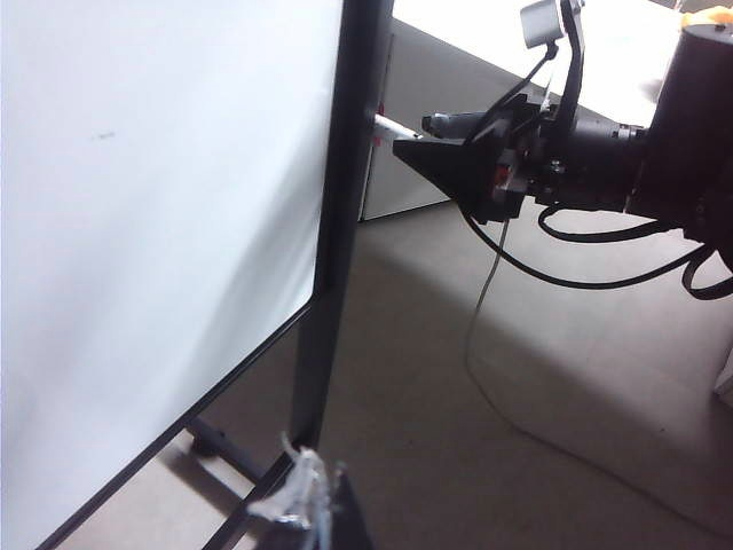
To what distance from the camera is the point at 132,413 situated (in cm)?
34.1

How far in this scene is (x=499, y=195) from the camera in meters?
0.336

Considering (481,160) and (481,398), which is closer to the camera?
(481,160)

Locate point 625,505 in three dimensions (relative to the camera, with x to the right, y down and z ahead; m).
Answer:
(0.541, 0.497, 1.132)

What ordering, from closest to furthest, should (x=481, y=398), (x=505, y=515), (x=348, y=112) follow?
(x=348, y=112) → (x=505, y=515) → (x=481, y=398)

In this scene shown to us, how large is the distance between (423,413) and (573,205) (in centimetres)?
93.3

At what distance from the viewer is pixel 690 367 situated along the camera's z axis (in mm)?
1429

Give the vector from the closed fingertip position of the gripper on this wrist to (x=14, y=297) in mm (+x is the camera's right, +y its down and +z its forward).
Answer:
(-143, -29, 125)

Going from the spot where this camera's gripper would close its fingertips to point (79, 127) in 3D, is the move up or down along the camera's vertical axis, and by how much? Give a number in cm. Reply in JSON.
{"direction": "up", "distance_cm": 9.7}

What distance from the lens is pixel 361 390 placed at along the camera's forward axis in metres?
1.226

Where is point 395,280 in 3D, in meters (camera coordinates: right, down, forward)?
(0.056, 0.011, 1.490)

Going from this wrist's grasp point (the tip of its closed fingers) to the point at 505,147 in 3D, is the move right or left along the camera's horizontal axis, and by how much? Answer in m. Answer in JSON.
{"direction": "right", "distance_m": 0.093}

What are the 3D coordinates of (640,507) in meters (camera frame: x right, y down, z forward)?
(0.575, 0.501, 1.135)

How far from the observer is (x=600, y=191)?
13.21 inches

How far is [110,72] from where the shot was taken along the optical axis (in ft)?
0.678

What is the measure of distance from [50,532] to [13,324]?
0.179m

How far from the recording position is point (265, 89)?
0.294 m

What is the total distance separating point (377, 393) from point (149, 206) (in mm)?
1021

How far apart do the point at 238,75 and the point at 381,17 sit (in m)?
0.111

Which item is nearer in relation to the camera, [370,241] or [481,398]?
[481,398]

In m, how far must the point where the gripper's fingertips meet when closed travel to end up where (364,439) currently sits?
1.098

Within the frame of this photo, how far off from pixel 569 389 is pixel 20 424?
127.1 cm

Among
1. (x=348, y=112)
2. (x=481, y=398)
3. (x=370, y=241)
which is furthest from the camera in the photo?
(x=370, y=241)

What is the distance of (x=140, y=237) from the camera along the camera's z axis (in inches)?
10.52

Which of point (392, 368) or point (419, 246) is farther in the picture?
point (419, 246)

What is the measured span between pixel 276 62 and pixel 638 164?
22.6 cm

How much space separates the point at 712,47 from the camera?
27.5 centimetres
